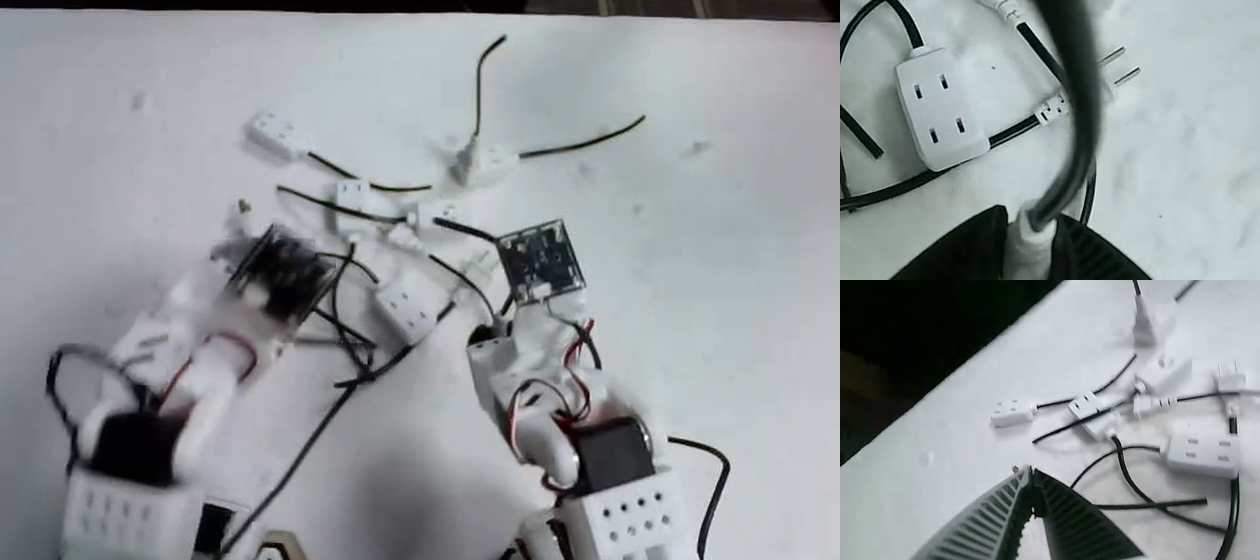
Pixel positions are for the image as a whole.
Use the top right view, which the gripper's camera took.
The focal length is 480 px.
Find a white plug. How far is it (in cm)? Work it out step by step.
Location: (1022, 279)
Edges: (1003, 259), (1051, 266)
Size in the image = √((1051 − 1003)² + (266 − 259)²) = 49 px
Physical size ≈ 1.3 cm
Depth = focal length × physical size ÷ size in the image = 480 × 1.3 ÷ 49 = 12.7 cm
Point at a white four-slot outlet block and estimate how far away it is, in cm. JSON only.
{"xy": [940, 109], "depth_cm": 20.9}
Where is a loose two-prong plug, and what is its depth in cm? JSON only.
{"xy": [1109, 91], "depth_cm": 22.1}
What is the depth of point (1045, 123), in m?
0.221
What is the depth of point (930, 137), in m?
0.206
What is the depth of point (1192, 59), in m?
0.235
